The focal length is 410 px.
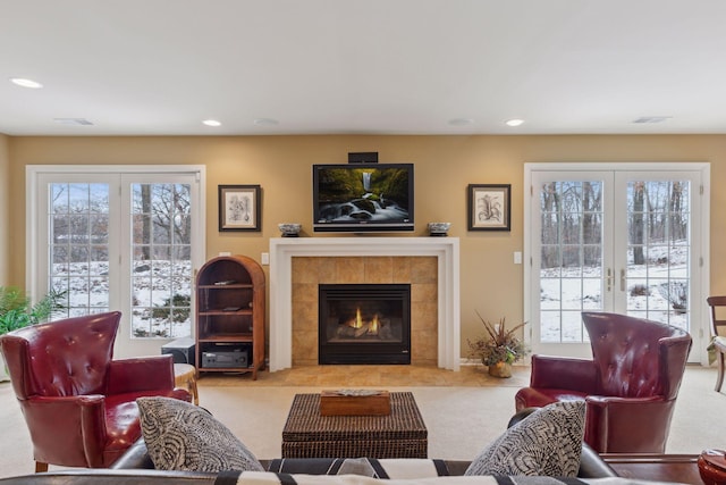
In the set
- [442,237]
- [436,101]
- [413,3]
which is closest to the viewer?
[413,3]

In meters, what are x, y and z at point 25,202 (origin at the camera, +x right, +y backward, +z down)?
(-3.60, -4.38, -0.42)

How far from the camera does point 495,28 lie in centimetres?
217

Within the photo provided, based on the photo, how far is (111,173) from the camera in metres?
4.42

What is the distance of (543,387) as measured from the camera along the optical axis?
2582 mm

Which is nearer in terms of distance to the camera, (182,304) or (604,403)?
(604,403)

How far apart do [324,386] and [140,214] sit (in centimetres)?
272

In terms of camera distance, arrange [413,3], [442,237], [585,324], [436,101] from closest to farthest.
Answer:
[413,3]
[585,324]
[436,101]
[442,237]

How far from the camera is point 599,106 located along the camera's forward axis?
3.44 m

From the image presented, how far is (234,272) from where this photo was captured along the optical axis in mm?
4371

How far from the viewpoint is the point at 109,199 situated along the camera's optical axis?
445 cm

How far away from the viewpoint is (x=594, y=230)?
14.4 ft

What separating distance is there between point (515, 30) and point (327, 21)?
100 centimetres

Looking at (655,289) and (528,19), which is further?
(655,289)

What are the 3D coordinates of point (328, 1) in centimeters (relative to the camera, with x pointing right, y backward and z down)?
(-16, -192, -112)

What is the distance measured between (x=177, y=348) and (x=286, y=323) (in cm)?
106

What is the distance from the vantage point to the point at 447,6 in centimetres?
195

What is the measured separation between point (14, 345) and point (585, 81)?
3.85 meters

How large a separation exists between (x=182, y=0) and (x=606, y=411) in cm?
283

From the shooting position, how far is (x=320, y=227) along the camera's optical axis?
4.27 m

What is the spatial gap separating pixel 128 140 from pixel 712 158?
20.5 feet

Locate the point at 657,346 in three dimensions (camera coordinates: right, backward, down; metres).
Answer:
(1.61, -2.25, 0.57)

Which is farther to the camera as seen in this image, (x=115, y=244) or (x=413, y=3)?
(x=115, y=244)
